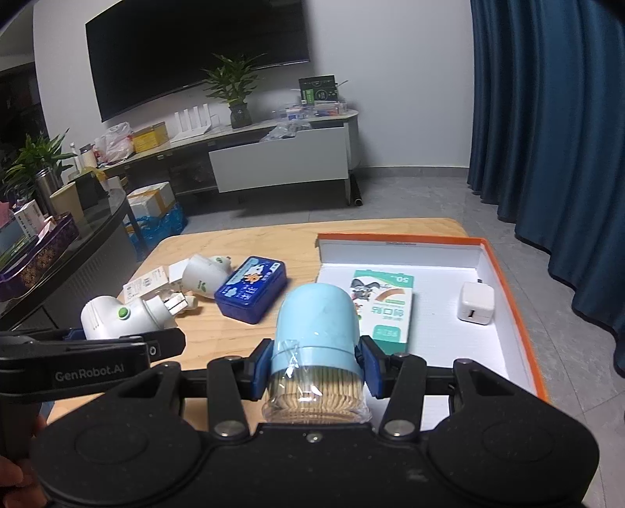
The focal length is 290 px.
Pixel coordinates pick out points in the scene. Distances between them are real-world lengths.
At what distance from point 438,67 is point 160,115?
5.270ft

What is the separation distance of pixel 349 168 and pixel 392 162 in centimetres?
53.2

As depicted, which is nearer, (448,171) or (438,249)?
(438,249)

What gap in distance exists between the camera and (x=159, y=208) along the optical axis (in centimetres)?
121.7

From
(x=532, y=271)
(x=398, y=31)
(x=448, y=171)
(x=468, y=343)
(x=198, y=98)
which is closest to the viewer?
(x=468, y=343)

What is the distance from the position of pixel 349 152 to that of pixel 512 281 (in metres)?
0.828

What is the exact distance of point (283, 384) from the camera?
103mm

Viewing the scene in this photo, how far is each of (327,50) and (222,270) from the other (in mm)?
1433

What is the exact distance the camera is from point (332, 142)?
1090 millimetres

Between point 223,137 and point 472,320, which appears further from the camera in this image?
point 223,137

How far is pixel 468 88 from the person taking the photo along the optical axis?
120.3 cm

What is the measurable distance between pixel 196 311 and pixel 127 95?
1.720m

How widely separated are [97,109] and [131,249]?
1475mm

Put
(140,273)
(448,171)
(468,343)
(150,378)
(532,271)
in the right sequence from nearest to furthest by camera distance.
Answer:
(150,378) → (468,343) → (140,273) → (532,271) → (448,171)

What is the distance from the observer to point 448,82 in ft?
3.960

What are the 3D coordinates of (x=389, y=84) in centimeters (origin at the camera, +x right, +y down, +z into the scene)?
(39.9, -100.9, 127.7)

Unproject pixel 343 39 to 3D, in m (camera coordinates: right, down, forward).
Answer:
(0.148, -1.209, 1.138)

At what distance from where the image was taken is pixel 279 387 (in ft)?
0.338

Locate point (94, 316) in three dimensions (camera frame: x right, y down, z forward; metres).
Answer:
(-0.142, 0.027, 0.148)

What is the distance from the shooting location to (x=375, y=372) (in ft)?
0.323

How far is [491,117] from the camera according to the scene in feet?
3.436

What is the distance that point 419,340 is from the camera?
0.926 feet
